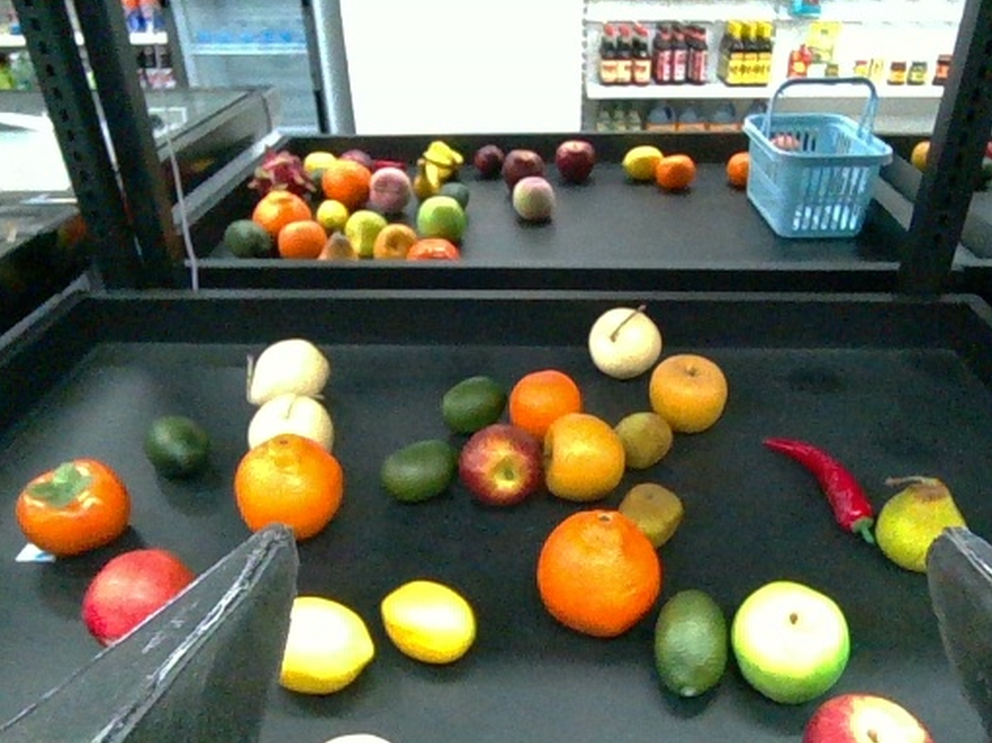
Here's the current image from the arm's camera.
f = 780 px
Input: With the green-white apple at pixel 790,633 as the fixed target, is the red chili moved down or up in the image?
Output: down
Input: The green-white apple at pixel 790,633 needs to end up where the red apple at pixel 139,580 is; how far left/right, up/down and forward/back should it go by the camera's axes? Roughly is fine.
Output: 479 mm left, then 27 mm up, then 37 mm forward
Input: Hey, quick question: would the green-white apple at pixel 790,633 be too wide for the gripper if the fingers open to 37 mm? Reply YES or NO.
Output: YES
